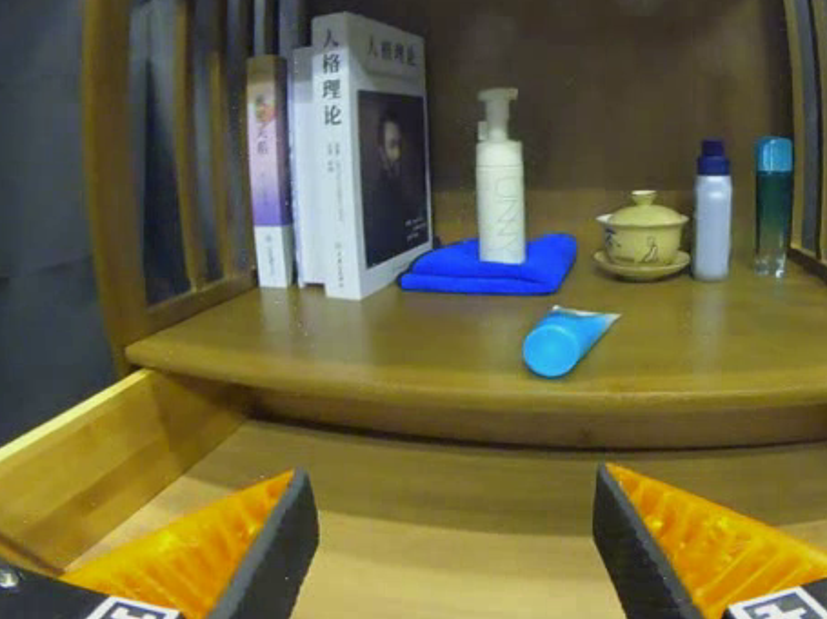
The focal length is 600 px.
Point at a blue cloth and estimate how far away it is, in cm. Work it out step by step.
Pixel: (451, 271)
Edge pixels: (407, 271), (570, 263)
Size in pixels = sqrt((570 - 407)^2 + (271 - 263)^2) = 163 px
Real size: about 14.5 cm
Depth = focal length * real size / size in pixels = 600 * 14.5 / 163 = 53.4 cm
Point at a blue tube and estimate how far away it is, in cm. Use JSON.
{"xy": [555, 343], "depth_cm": 30.6}
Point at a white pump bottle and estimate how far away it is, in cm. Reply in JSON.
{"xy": [498, 153], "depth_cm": 53.7}
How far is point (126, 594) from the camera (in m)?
0.077
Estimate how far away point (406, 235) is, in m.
0.574
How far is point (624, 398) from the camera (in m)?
0.282
